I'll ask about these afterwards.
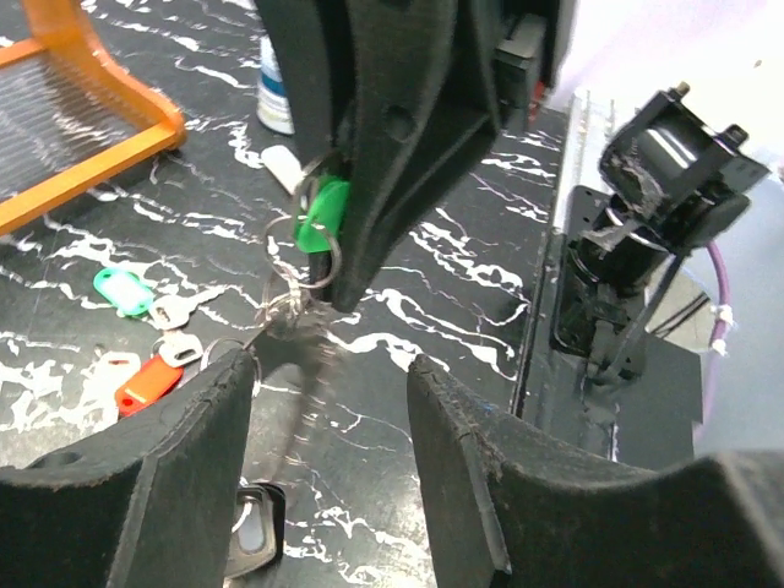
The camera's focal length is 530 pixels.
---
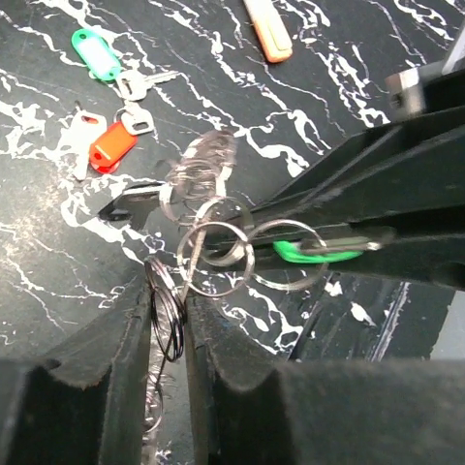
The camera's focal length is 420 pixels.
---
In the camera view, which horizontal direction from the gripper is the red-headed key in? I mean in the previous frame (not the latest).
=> left
